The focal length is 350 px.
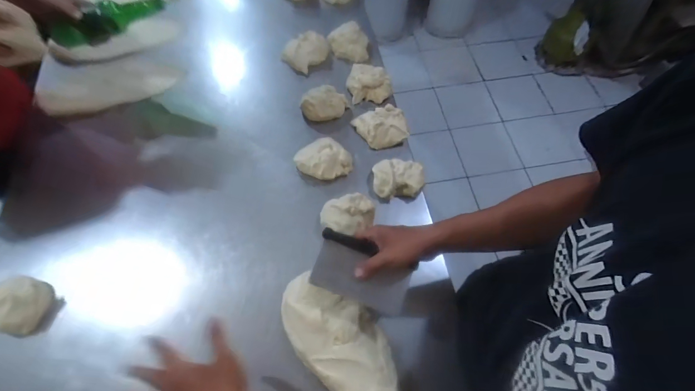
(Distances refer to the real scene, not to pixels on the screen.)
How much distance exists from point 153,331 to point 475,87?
201.3 cm

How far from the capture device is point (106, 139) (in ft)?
2.752

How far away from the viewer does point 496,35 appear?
218.4cm

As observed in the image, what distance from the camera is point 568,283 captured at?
307mm

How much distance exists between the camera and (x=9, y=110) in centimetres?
81.0

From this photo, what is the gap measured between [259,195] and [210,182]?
119 mm

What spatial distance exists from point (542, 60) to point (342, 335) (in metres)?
2.223

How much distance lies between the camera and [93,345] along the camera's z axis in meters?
0.621

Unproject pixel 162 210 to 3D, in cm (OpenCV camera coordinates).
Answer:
(-39.6, 3.3, 73.8)

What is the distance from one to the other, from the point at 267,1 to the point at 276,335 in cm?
95.1

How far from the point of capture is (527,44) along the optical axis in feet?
7.449

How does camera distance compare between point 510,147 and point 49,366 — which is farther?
point 510,147

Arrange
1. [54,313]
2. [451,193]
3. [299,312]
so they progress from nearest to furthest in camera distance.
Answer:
[299,312], [54,313], [451,193]

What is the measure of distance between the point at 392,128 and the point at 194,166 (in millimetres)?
456

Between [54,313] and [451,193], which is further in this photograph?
[451,193]

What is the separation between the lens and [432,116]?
1.937 metres

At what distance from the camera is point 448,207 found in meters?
1.786

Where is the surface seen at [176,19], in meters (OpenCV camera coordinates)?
(-0.465, -0.479, 0.938)

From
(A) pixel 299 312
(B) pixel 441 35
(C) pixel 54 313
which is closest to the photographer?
(A) pixel 299 312

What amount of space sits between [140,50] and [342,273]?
80.6cm

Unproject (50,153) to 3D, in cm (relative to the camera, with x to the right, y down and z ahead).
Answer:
(-70.6, -10.0, 82.2)

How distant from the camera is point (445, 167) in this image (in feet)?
5.856

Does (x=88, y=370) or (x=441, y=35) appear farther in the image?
(x=441, y=35)
